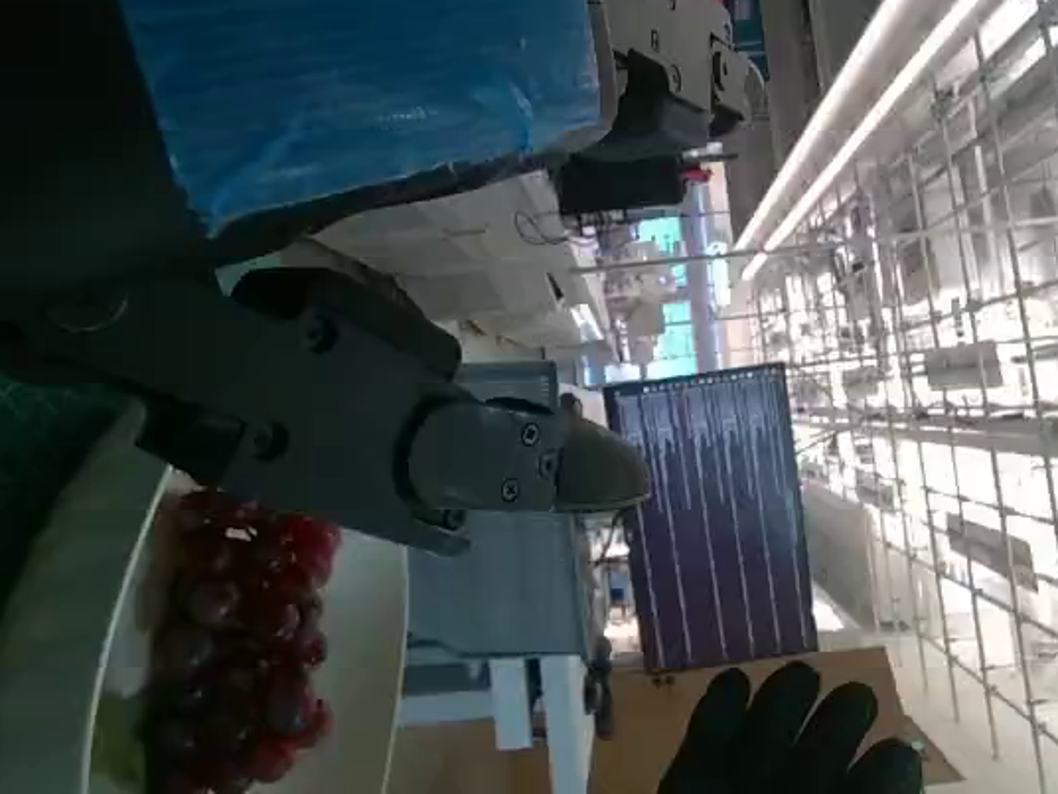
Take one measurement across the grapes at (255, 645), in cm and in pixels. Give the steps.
True span ≈ 6.2 cm
Edges: (153, 640), (324, 649)
Span in pixels = sqrt((324 - 153)^2 + (649 - 640)^2) = 171 px
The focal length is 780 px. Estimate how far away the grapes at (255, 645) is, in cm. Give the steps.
Distance from the camera = focal length * true span / span in pixels = 780 * 6.2 / 171 = 28.3 cm
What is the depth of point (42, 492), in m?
0.245
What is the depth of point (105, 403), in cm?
28.1
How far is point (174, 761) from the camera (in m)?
0.273
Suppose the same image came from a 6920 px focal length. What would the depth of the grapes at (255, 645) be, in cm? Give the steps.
Distance from the camera = focal length * true span / span in pixels = 6920 * 6.2 / 171 = 250.9 cm
